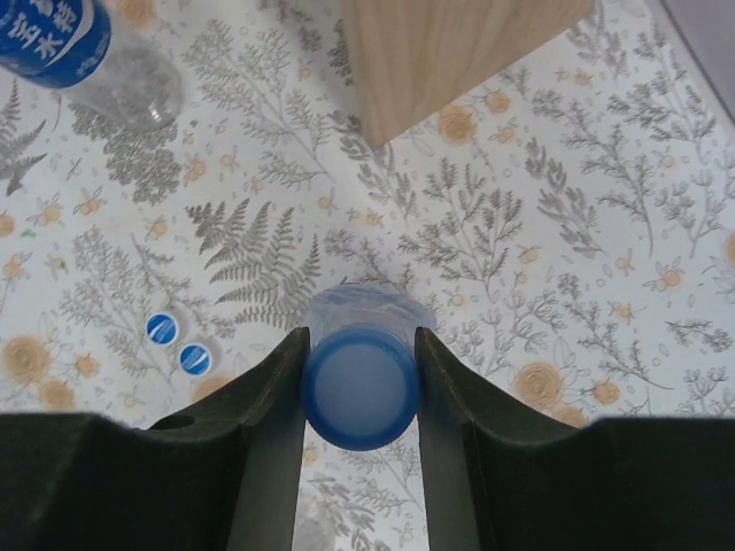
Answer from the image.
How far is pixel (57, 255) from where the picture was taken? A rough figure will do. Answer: ~38 cm
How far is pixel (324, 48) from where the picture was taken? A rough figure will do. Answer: ~37 cm
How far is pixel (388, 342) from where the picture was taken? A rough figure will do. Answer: ~12 cm
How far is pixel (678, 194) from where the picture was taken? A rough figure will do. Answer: ~36 cm
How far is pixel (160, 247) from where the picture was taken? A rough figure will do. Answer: ~38 cm
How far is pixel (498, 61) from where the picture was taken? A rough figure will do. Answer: ~33 cm
